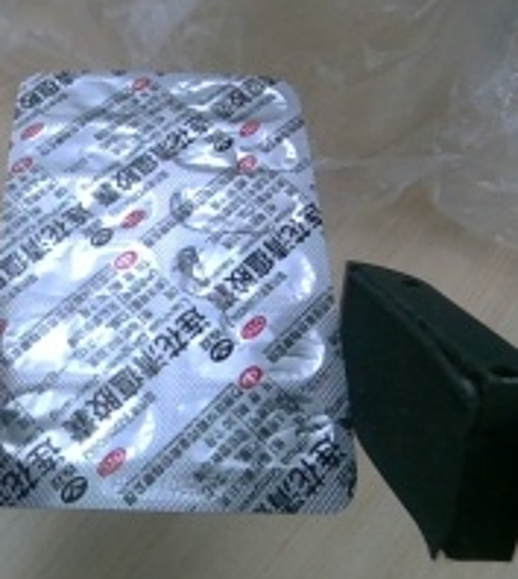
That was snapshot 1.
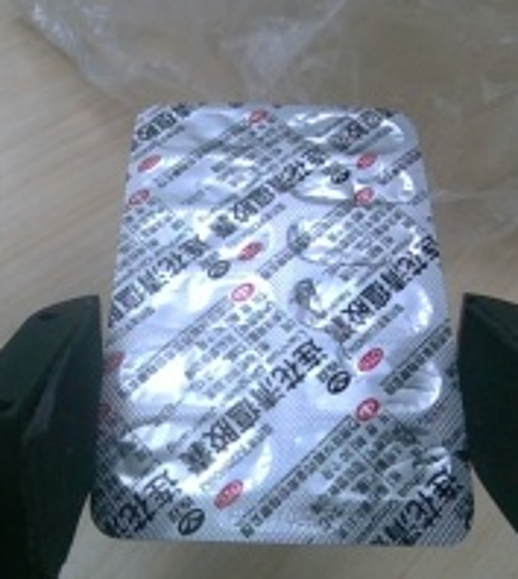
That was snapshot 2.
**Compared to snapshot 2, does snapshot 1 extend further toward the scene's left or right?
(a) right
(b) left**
(a) right

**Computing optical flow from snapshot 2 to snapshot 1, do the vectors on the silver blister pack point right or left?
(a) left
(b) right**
(a) left

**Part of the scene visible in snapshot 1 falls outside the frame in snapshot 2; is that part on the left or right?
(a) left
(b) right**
(b) right

